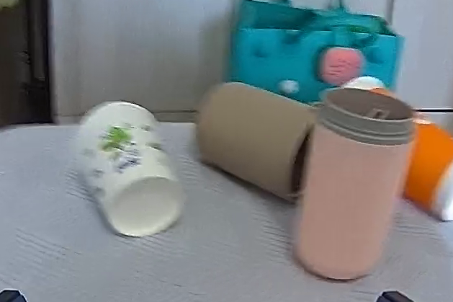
<question>Which half of the photo should I crop off to keep the pink cup, right or left?</question>
<answer>left</answer>
<question>If a fog effect that thickens with distance were added to this image, which of the pink cup or the teal handbag would stay more clearly visible?</question>
<answer>the pink cup</answer>
<question>Should a person facing the camera turn left to look at the pink cup?</question>
<answer>yes</answer>
<question>If the picture loses rows of pixels from its top, does the pink cup outlast the teal handbag?</question>
<answer>yes</answer>
<question>Lowering the maximum range of a depth filter until one of the pink cup or the teal handbag is dropped, which goes first?</question>
<answer>the teal handbag</answer>
